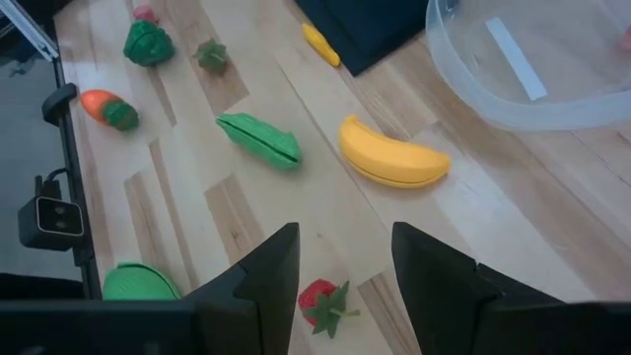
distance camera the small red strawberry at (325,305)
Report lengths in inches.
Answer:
Approx. 9.0 in
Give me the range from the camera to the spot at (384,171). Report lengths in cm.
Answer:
Approx. 24.6 cm
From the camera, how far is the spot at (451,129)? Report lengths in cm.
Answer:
Approx. 26.8 cm
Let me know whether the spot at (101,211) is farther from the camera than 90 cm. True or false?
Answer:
False
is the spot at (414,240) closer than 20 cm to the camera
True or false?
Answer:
True
